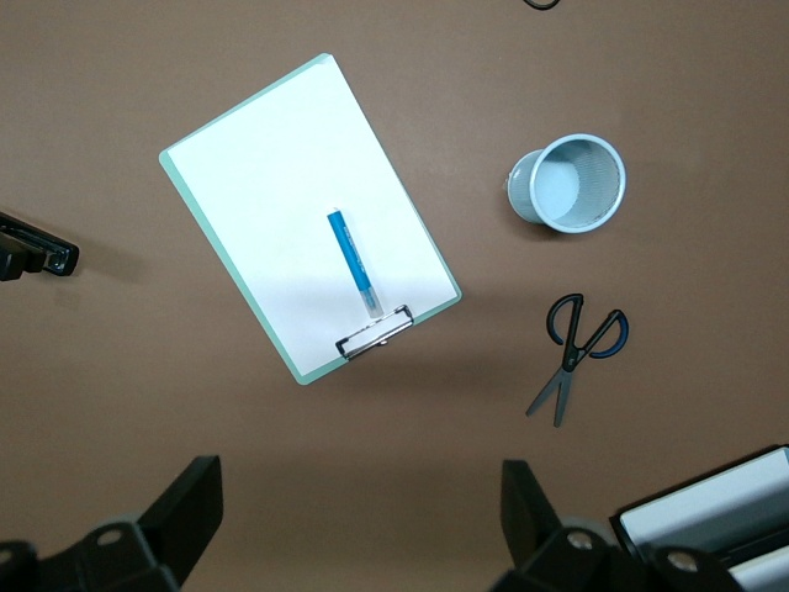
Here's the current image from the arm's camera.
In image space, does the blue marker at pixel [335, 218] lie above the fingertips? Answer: yes
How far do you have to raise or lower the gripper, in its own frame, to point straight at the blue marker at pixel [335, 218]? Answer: 104 millimeters up
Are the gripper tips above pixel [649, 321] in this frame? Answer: no
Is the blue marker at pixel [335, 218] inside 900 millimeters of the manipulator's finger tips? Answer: yes
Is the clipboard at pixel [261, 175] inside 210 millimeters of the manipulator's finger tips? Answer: no
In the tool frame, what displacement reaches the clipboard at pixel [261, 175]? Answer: 136 millimeters left, 152 millimeters up, 387 millimeters forward
